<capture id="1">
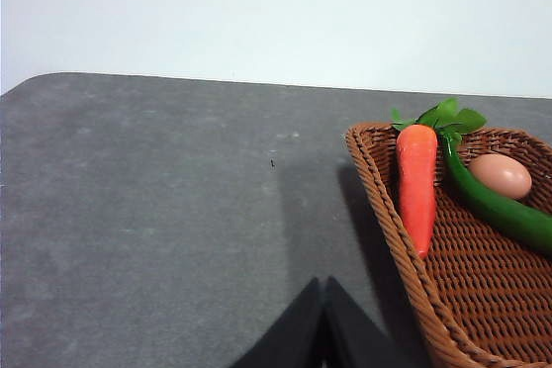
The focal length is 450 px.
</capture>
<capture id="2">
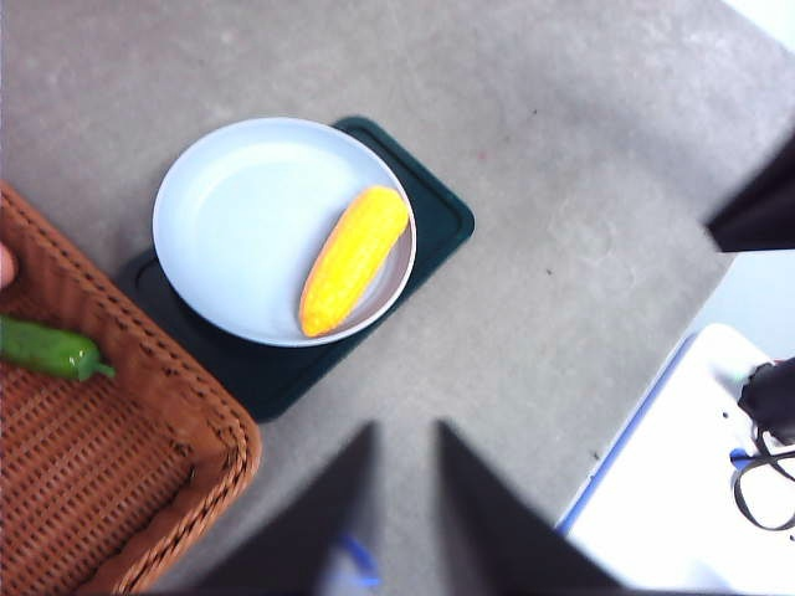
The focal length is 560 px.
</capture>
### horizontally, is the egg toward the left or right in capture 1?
right

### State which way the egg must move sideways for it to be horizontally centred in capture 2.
right

